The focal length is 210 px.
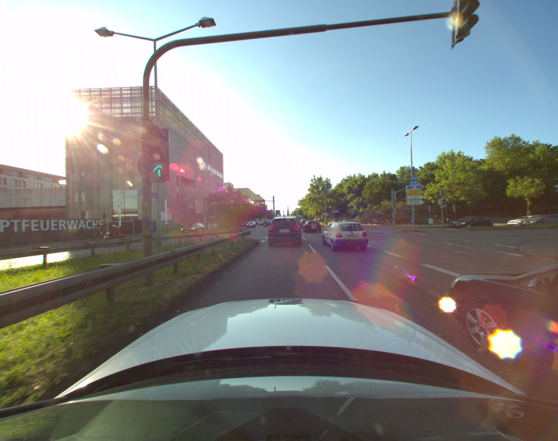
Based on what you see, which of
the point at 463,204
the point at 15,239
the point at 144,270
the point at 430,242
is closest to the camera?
the point at 144,270

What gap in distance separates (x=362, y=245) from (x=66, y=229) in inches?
1175

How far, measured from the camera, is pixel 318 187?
170 ft

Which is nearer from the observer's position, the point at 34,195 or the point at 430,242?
the point at 430,242

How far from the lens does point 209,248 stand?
22.1 ft

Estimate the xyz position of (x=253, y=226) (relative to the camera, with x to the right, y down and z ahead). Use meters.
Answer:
(-6.56, 1.63, 45.75)

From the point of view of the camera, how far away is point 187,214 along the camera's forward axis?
50.0 m

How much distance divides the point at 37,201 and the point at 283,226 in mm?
54560

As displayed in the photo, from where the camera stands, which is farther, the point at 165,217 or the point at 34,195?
the point at 34,195

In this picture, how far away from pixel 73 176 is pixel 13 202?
41.3ft

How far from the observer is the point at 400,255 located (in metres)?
8.66

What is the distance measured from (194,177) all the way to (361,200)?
42.7m

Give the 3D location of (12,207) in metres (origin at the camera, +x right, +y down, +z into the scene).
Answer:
(-51.41, -2.25, 39.66)

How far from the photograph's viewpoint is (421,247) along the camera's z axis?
35.2 feet

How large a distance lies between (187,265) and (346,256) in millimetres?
5975

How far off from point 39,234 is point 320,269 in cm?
2801

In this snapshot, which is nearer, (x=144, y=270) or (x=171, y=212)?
(x=144, y=270)

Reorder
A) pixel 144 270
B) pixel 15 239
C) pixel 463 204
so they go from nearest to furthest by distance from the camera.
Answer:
pixel 144 270 → pixel 15 239 → pixel 463 204

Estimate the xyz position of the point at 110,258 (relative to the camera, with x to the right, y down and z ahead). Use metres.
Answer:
(-6.02, 1.34, 7.27)

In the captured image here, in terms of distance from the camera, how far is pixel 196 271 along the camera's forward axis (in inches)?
216

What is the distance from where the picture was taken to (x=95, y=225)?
25915 mm

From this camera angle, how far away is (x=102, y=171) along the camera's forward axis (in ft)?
129

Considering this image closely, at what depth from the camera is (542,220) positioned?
962 inches
